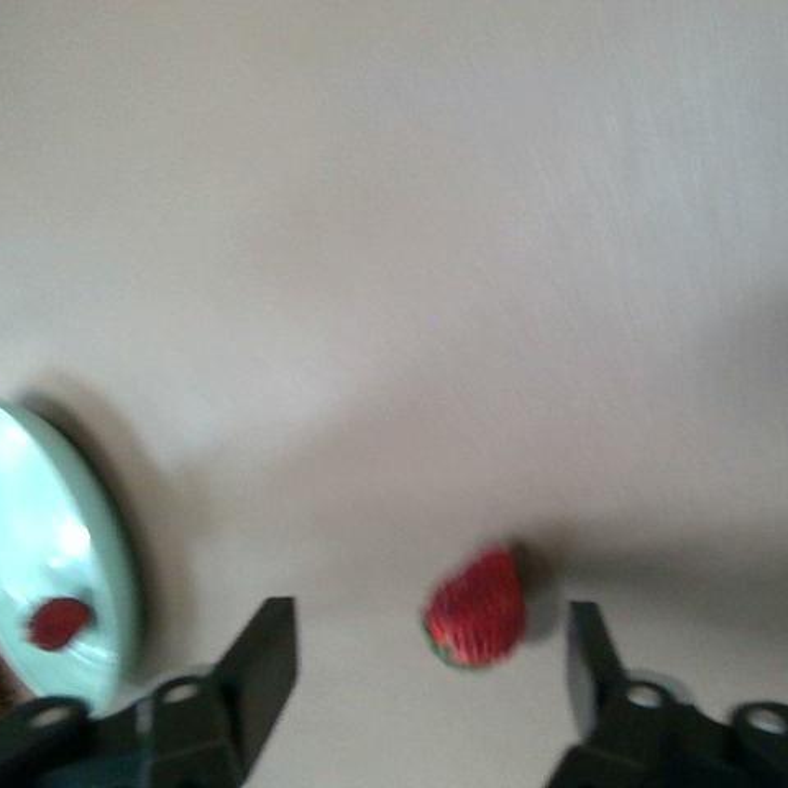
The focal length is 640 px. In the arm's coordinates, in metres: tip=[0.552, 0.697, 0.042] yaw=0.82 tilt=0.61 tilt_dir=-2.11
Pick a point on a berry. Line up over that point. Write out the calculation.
Berry: pixel (478, 609)
Going straight down, the gripper lands at: (483, 588)
Gap right in the image ≈ 0.001 m
Gap up in the image ≈ -0.004 m
Image right, in the arm's axes = (cos(yaw), sin(yaw)) = (cos(0.82), sin(0.82)) = (0.682, 0.731)
Image up, in the arm's axes = (-sin(yaw), cos(yaw)) = (-0.731, 0.682)
Move = gap right × image right + gap up × image up = 0.001 × (0.682, 0.731) + (-0.004) × (-0.731, 0.682) = (0.004, -0.002) m
Target = tip + move = (0.552, 0.697) + (0.004, -0.002) = (0.556, 0.695) m
Length of the move = √(0.004² + (-0.002)²) = 0.004 m
Lined up before moving (within 0.02 m)? 0.004 < 0.02, so yes
